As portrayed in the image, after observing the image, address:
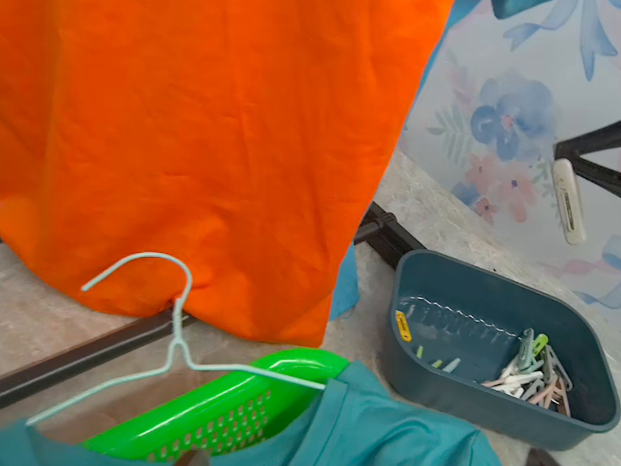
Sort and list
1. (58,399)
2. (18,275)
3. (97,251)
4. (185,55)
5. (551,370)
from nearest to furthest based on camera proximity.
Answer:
(185,55) < (58,399) < (97,251) < (18,275) < (551,370)

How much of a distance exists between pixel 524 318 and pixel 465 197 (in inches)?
12.72

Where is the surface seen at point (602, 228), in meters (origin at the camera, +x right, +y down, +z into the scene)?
(0.453, -0.007, 0.626)

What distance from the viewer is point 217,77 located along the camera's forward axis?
322 mm

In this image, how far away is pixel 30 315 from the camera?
42.6 cm

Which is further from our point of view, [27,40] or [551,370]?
[551,370]

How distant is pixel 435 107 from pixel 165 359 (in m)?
0.622

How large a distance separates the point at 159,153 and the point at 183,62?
74 mm

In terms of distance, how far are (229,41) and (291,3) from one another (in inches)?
1.97

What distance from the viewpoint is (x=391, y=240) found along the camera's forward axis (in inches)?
22.76

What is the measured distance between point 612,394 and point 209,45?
47.8cm

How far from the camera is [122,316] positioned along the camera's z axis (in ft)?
1.451

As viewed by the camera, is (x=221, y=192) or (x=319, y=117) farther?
(x=221, y=192)

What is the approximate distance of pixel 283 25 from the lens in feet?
0.970

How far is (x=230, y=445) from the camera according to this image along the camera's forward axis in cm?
32.5

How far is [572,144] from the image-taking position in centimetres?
30.5

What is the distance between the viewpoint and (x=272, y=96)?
32.2cm

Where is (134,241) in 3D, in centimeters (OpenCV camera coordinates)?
(-14.8, 0.6, 40.4)

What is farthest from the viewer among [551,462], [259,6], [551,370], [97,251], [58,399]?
[551,370]

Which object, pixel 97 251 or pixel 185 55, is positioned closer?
pixel 185 55

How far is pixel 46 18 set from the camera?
1.072 ft

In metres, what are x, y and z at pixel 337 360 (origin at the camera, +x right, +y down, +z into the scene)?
(0.022, 0.089, 0.337)

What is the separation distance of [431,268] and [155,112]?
0.336 metres
